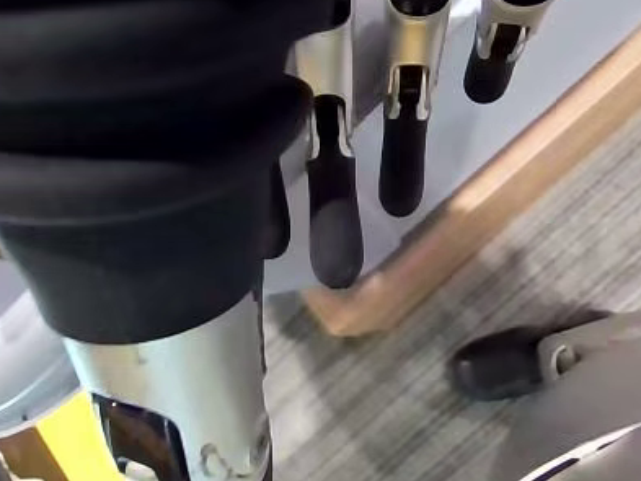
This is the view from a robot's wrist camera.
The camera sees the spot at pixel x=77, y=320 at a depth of 0.063 meters.
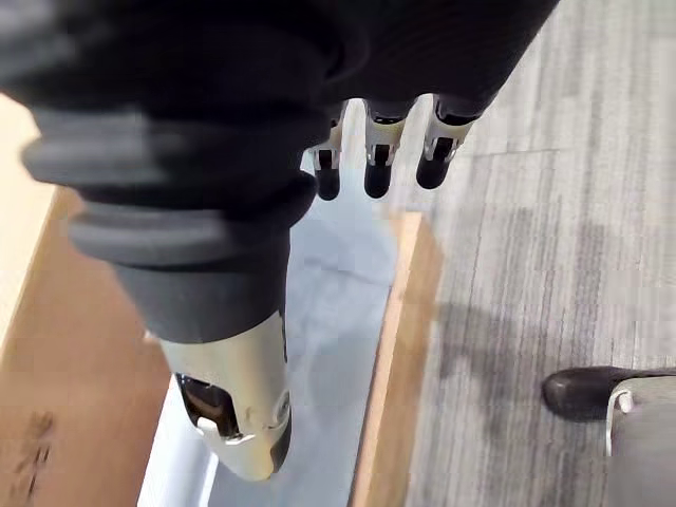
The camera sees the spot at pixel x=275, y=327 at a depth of 0.073 meters.
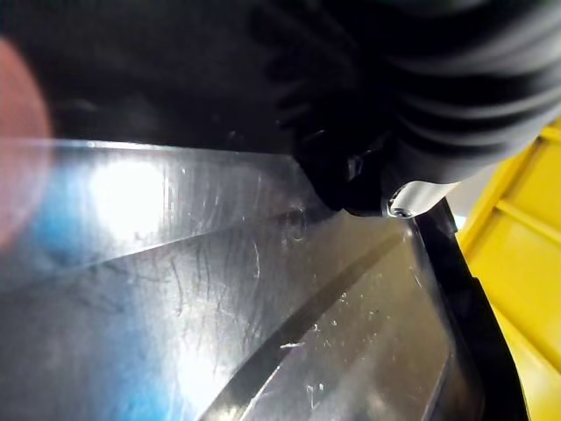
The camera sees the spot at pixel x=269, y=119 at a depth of 0.071 meters.
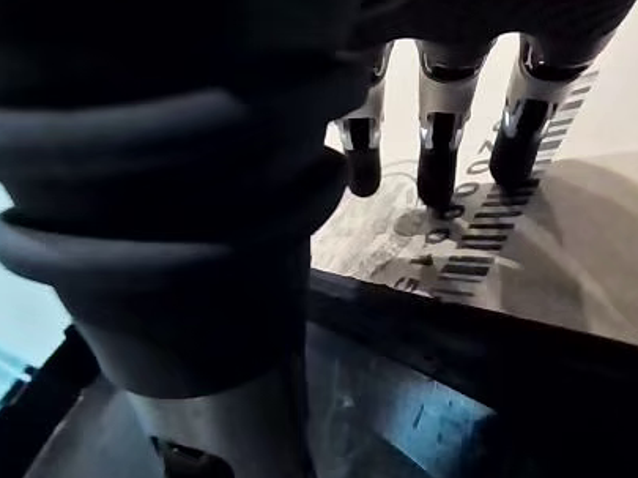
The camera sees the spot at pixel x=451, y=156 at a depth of 0.148 meters.
